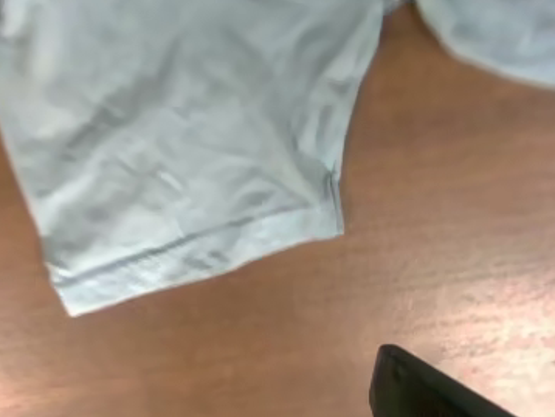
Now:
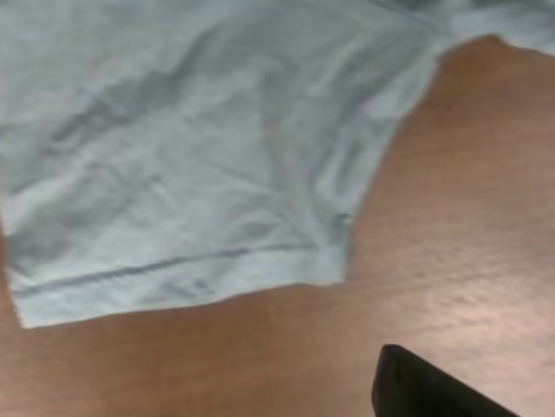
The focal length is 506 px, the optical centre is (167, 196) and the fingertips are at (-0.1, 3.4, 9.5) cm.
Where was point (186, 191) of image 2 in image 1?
[187, 173]
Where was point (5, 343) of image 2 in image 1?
[57, 323]
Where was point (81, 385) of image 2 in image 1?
[121, 363]
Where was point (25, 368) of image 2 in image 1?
[73, 346]
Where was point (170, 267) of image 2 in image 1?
[186, 243]
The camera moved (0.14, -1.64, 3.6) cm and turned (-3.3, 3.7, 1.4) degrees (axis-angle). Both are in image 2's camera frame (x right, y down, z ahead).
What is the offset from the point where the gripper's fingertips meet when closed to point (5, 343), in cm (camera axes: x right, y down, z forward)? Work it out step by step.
Same point in image 1: (57, 323)
Lens distortion: small
Without the rotation = (57, 323) rotated by (3.3, -3.7, -1.4) degrees = (27, 297)
Disparity in y = 297 − 343 = -46 px
Pixels from centre = 297 − 196 = 101 px
Depth = (focal length × move down − pixels from centre × move ahead) ÷ disparity = (506 × (-1.64) − 101 × 3.6) ÷ (-46) = (-829.84 − 363.6) ÷ (-46) = -1193.44 ÷ (-46) = 25.9 cm
Right of the camera = (x − centre x) × depth ÷ focal length = (5 − 167) × 25.9 ÷ 506 = -8.3 cm
Down from the camera = (y − centre y) × depth ÷ focal length = (343 − 196) × 25.9 ÷ 506 = 7.5 cm
Offset = (right, down, depth) − fingertips = (-8.3, 7.5, 25.9) − (-0.1, 3.4, 9.5) = (-8.2, 4.1, 16.4) cm
Between the fingers? no
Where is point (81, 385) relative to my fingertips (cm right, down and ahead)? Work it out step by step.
Same point in image 1: (121, 363)
Lens distortion: small
Without the rotation = (121, 363) rotated by (3.3, -3.7, -1.4) degrees = (93, 334)
Disparity in y = 334 − 385 = -51 px
Pixels from centre = 334 − 196 = 138 px
Depth = (focal length × move down − pixels from centre × move ahead) ÷ disparity = (506 × (-1.64) − 138 × 3.6) ÷ (-51) = (-829.84 − 496.8) ÷ (-51) = -1326.64 ÷ (-51) = 26.0 cm
Right of the camera = (x − centre x) × depth ÷ focal length = (81 − 167) × 26.0 ÷ 506 = -4.4 cm
Down from the camera = (y − centre y) × depth ÷ focal length = (385 − 196) × 26.0 ÷ 506 = 9.7 cm
Offset = (right, down, depth) − fingertips = (-4.4, 9.7, 26.0) − (-0.1, 3.4, 9.5) = (-4.3, 6.3, 16.5) cm
Between the fingers? no
